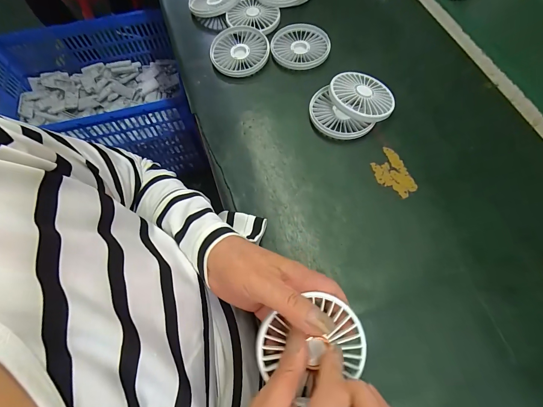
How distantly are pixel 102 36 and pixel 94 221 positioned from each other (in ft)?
3.42

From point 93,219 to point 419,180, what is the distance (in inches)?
13.57

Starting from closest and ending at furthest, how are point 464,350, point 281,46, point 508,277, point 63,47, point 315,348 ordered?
point 315,348, point 464,350, point 508,277, point 281,46, point 63,47

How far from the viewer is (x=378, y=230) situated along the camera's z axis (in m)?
0.32

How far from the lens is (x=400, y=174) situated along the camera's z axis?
349mm

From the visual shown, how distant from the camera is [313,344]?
0.754 ft

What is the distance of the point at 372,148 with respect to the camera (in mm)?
368

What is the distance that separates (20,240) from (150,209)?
0.13 meters

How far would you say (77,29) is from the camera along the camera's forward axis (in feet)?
3.10

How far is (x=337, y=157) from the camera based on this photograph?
1.206 ft

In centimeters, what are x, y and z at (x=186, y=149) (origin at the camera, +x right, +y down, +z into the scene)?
(-30.6, -19.3, 102.6)

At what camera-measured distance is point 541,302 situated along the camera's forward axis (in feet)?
0.94

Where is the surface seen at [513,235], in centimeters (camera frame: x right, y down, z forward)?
(26.9, 3.6, 31.7)

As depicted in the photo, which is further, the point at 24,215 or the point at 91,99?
the point at 91,99

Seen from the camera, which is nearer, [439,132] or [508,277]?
[508,277]

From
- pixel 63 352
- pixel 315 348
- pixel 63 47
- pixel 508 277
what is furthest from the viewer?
pixel 63 47

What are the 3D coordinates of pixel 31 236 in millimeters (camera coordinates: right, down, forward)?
(-145, 20, 172)

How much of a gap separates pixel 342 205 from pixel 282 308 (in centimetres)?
17.1

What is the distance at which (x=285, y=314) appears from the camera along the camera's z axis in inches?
7.99

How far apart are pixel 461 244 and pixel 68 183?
1.240ft

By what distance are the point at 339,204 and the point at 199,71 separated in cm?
28.9

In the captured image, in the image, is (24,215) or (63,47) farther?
(63,47)

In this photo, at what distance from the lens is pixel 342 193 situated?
345 mm
